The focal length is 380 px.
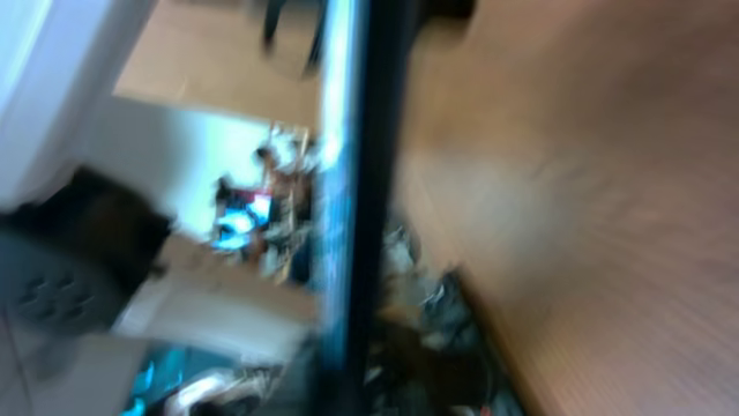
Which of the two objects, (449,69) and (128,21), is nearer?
(128,21)

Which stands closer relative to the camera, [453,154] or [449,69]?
[453,154]

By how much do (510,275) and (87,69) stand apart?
1.315 feet

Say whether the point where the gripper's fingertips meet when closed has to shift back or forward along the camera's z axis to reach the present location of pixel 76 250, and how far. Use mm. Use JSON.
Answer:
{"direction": "forward", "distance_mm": 109}

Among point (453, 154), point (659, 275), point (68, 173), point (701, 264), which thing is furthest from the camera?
point (453, 154)

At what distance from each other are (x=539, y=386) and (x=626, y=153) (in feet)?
0.73

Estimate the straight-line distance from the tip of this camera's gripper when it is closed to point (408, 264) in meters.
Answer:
0.58

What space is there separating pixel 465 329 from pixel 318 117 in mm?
555

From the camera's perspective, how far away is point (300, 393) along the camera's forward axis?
61 millimetres

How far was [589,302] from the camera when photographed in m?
0.31

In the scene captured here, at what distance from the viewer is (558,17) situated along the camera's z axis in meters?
0.40

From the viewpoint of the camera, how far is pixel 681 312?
24.7 centimetres

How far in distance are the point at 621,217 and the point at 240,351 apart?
0.31 metres

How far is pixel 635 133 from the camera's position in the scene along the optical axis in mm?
298

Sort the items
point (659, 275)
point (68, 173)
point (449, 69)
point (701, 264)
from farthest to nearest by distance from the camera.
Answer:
point (449, 69) → point (659, 275) → point (701, 264) → point (68, 173)

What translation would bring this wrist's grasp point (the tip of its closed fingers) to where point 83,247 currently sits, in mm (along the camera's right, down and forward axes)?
(-158, -12, 113)

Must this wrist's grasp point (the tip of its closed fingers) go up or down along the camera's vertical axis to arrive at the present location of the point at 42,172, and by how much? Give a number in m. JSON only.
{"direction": "up", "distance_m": 0.052}

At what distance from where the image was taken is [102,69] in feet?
0.61

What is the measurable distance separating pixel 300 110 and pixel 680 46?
2.155ft

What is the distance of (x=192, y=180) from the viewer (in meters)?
3.85

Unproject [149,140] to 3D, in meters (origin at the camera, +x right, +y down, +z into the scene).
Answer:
(-2.167, -0.657, 3.724)

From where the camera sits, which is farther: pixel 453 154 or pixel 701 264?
pixel 453 154

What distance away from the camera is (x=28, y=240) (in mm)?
192

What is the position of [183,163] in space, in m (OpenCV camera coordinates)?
(-1.870, -0.435, 3.810)

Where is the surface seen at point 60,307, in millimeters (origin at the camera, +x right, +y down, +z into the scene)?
(-173, 57, 210)

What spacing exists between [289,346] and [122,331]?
110 millimetres

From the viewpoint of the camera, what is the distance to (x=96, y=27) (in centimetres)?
17.2
